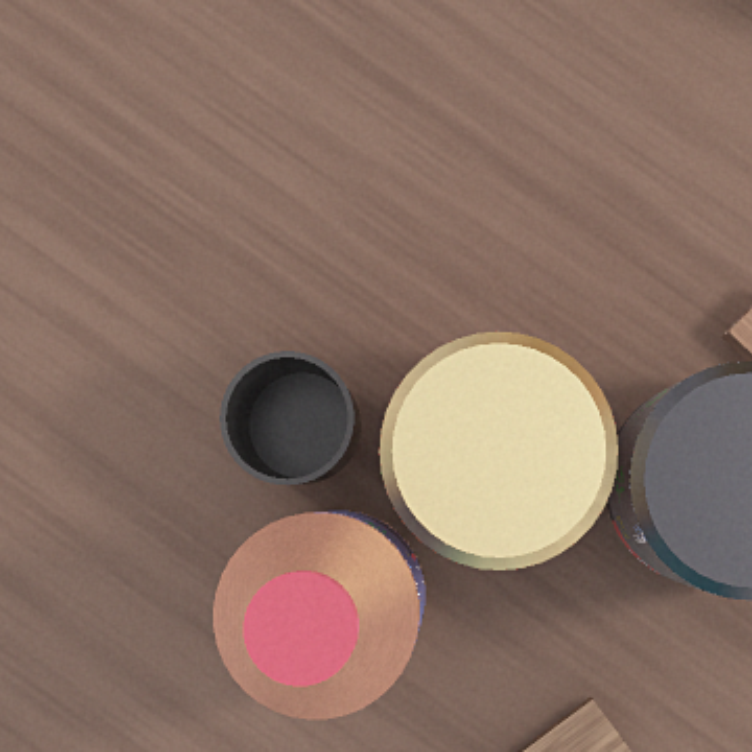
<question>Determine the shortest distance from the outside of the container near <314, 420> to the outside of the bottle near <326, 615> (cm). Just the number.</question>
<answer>1.0</answer>
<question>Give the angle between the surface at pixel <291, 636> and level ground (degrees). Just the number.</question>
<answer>0</answer>
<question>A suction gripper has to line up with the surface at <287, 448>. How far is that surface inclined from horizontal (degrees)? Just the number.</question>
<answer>0</answer>
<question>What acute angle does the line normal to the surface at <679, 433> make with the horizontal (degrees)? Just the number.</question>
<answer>90</answer>
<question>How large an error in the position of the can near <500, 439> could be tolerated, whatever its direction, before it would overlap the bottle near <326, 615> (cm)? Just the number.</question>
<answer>0.6</answer>
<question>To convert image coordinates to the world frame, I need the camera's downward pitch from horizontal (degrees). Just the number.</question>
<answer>86</answer>
